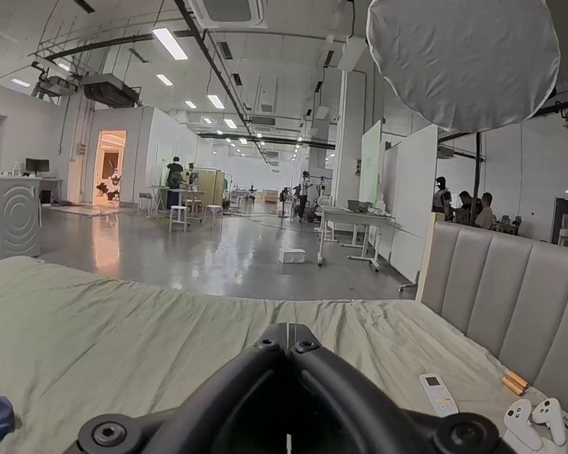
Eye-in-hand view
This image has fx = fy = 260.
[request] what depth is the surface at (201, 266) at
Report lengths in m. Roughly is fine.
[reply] 2.9 meters.
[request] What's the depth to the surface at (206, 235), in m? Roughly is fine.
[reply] 4.5 meters.
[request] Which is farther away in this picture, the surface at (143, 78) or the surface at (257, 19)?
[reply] The surface at (143, 78).
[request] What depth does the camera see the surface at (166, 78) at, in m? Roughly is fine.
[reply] 6.5 meters.
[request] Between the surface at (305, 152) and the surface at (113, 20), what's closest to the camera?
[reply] The surface at (113, 20).
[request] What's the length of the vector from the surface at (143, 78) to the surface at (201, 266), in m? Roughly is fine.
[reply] 6.7 meters.
